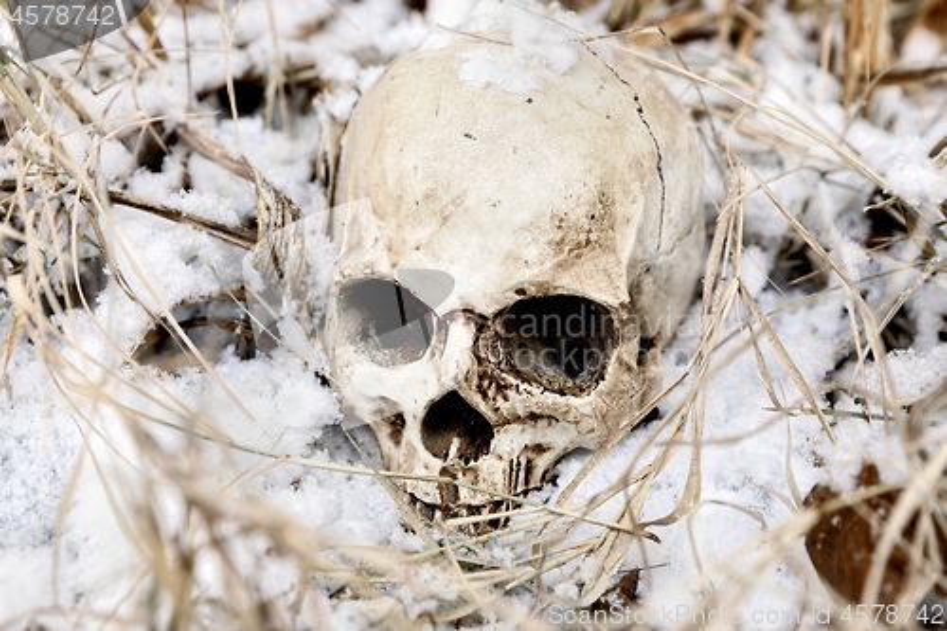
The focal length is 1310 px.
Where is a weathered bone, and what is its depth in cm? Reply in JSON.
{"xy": [510, 262], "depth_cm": 41.1}
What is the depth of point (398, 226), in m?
0.422
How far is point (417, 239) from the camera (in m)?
0.417
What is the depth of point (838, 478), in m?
0.385
